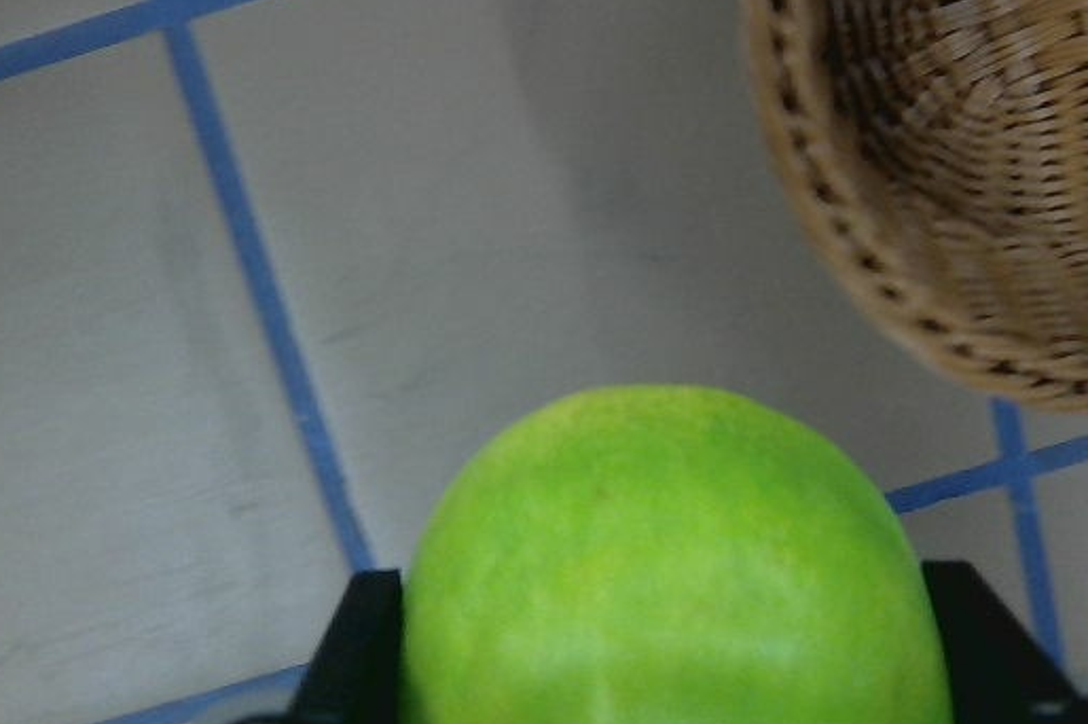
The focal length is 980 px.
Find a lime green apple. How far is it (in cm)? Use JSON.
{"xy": [657, 572], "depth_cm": 11.5}
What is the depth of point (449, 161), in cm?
33.0
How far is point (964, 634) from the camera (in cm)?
13.0
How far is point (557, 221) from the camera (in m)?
0.336
